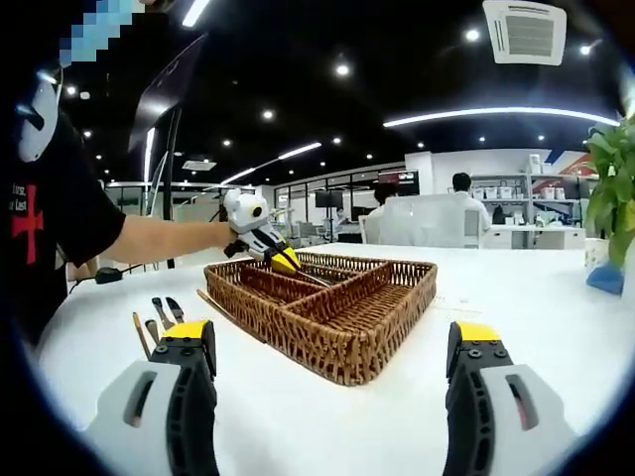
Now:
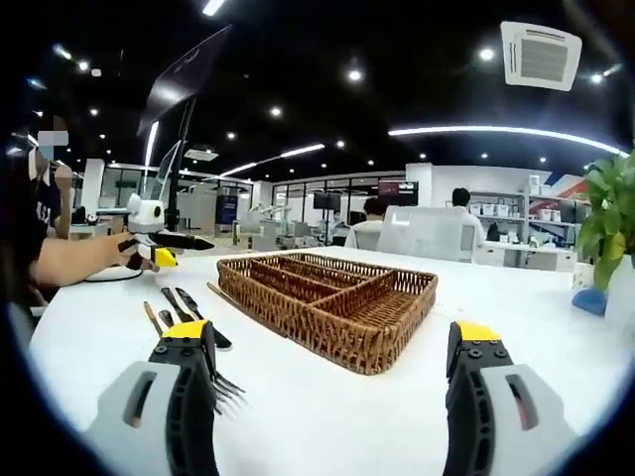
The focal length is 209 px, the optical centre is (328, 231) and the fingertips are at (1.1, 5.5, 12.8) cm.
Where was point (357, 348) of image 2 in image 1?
[332, 356]
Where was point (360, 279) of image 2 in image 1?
[350, 274]
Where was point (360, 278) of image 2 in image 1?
[351, 273]
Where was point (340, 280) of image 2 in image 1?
[332, 277]
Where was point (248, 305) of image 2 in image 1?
[231, 311]
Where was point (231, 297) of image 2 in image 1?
[217, 302]
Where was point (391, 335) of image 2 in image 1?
[369, 341]
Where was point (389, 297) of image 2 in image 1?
[385, 292]
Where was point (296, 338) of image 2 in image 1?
[274, 344]
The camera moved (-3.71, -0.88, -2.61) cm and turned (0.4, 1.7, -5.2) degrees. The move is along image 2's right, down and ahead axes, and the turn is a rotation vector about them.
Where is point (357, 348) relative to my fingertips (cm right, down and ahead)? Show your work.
Match in image 1: (332, 356)
Lens distortion: too large to triangulate
Depth ≈ 16.8 cm
Right of the camera ≈ 2.7 cm
Down from the camera ≈ 10.8 cm
Offset = (right, down, depth) − fingertips = (2.7, 10.8, 16.8) − (1.1, 5.5, 12.8) = (1.6, 5.3, 4.0) cm
If I closed now, would that point be between the fingertips? no
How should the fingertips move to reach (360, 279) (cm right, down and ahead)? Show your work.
Match in image 1: (350, 274)
Lens distortion: too large to triangulate
Depth ≈ 36.0 cm
Right of the camera ≈ 5.7 cm
Down from the camera ≈ 8.5 cm
Offset = (right, down, depth) − fingertips = (5.7, 8.5, 36.0) − (1.1, 5.5, 12.8) = (4.6, 3.0, 23.2) cm
If I closed now, would that point be between the fingertips? no
